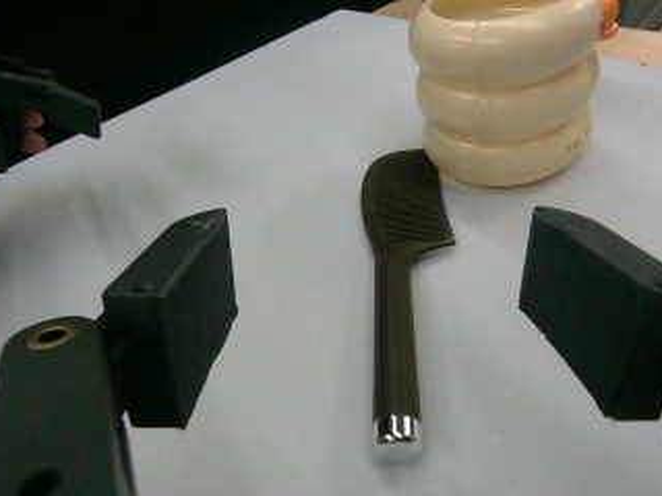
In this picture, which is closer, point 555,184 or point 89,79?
point 555,184

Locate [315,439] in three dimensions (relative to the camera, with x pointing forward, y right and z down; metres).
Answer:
(0.190, -0.006, 0.081)

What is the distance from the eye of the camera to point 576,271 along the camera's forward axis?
89 mm

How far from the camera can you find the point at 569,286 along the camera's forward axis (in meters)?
0.091

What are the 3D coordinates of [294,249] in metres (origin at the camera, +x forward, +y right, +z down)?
(0.281, -0.022, 0.001)

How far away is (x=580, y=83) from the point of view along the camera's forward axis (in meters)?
0.231

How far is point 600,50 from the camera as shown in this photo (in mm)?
405

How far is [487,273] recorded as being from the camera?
0.752 ft

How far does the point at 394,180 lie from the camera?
0.970 ft

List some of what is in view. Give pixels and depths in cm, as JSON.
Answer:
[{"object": "comb", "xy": [404, 238], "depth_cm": 25.1}, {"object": "cup", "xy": [505, 94], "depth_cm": 22.9}]

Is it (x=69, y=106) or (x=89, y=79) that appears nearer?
(x=69, y=106)

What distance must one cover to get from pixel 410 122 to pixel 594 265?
29.2 centimetres

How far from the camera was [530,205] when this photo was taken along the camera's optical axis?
255mm

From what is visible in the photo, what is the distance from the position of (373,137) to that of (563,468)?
0.862 feet

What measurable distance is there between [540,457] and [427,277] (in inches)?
3.97

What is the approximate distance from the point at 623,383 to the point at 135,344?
0.278ft

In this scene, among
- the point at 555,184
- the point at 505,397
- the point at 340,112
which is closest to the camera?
the point at 505,397

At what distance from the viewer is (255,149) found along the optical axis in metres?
0.386
